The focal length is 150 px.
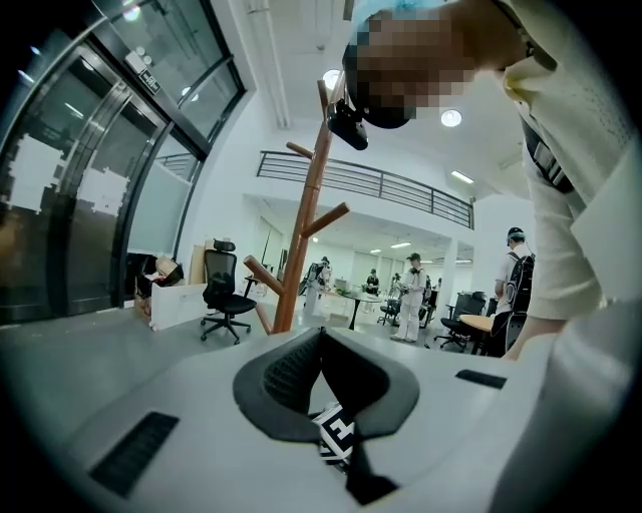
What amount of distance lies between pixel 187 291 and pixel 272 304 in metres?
2.498

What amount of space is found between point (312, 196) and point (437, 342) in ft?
12.777

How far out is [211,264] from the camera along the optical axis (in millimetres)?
1736

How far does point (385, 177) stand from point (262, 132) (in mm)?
3642

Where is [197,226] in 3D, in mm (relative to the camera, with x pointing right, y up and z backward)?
(-2149, 495, -2166)

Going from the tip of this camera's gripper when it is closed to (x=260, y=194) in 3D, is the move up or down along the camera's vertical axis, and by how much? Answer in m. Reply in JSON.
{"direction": "up", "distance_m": 1.570}

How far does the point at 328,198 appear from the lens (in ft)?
11.583

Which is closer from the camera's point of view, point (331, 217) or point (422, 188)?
point (331, 217)

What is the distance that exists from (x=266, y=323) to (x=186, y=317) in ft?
7.815

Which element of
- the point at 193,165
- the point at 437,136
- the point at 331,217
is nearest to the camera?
the point at 331,217

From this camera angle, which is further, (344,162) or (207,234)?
(344,162)

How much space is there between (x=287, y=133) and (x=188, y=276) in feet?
15.023

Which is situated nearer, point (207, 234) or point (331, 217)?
point (331, 217)

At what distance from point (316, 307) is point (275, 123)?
5624mm

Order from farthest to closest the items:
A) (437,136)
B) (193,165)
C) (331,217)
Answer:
(437,136)
(193,165)
(331,217)

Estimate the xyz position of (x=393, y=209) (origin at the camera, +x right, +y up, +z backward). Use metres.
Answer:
(1.841, 1.165, -3.562)

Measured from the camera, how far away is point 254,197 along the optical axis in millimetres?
3826

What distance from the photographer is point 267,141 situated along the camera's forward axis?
3769mm

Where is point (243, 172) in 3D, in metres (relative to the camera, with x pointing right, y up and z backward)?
(-1.887, 2.001, -3.154)

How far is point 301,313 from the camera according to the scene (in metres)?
3.508

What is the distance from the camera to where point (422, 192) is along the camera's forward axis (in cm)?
372.7

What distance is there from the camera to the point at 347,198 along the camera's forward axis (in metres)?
3.548

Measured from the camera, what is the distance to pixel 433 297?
389.6 cm

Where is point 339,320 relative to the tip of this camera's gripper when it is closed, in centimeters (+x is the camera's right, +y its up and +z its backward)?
(42.0, -148.7, -330.4)

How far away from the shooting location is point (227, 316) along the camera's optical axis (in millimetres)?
1754

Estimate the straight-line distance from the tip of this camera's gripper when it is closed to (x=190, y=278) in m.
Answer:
3.089

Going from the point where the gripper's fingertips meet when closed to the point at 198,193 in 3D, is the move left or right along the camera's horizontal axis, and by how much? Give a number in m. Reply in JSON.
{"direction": "left", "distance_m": 2.164}
